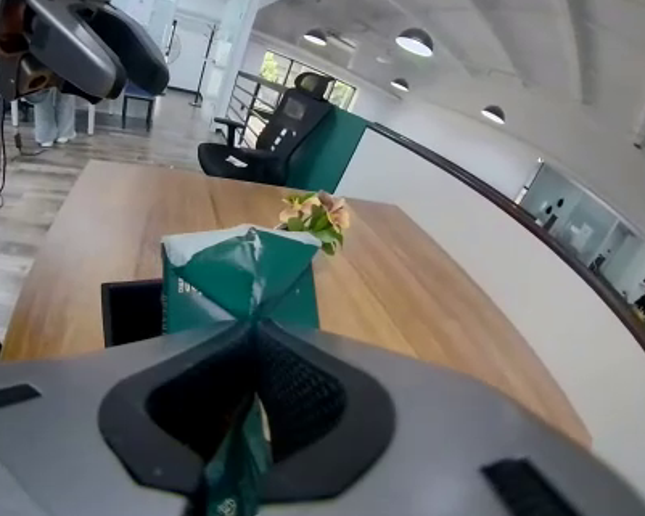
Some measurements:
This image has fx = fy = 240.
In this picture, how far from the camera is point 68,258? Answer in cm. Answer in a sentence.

The camera is separated from point 68,258 by 20.5 centimetres.

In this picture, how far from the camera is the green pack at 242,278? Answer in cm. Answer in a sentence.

The camera is separated from the green pack at 242,278 by 11.3 centimetres.

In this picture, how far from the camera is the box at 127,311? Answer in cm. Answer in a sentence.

The camera is separated from the box at 127,311 by 16.5 centimetres.

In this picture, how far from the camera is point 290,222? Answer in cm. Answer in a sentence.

The camera is separated from point 290,222 by 32.5 centimetres.

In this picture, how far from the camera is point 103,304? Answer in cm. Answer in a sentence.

The camera is separated from point 103,304 by 13.6 centimetres.

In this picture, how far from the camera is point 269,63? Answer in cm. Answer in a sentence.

The camera is separated from point 269,63 by 411.6 centimetres.

